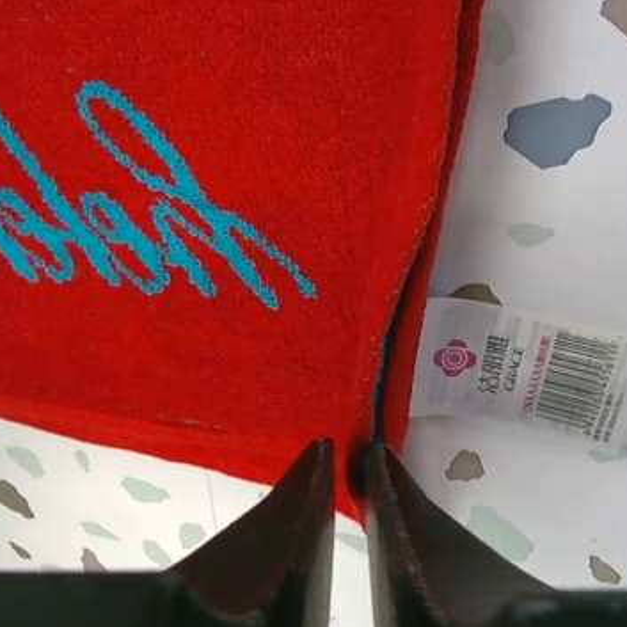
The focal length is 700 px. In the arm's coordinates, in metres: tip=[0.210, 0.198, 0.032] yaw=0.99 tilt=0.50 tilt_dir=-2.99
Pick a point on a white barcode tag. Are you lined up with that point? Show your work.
White barcode tag: at (496, 363)
Going straight down, the gripper lands at: (373, 419)
Gap right in the picture: about 0.025 m
Gap up in the picture: about 0.014 m
Picture right, in the arm's axes = (cos(yaw), sin(yaw)) = (cos(0.99), sin(0.99)) = (0.549, 0.836)
Picture up, in the arm's axes = (-sin(yaw), cos(yaw)) = (-0.836, 0.549)
Move = gap right * picture right + gap up * picture up = 0.025 * (0.549, 0.836) + 0.014 * (-0.836, 0.549) = (0.002, 0.029) m
Goal = tip + move = (0.210, 0.198) + (0.002, 0.029) = (0.212, 0.227) m
Distance to move = sqrt(0.002^2 + 0.029^2) = 0.029 m
Lined up (within 0.02 m)? 0.029 >= 0.02, so no
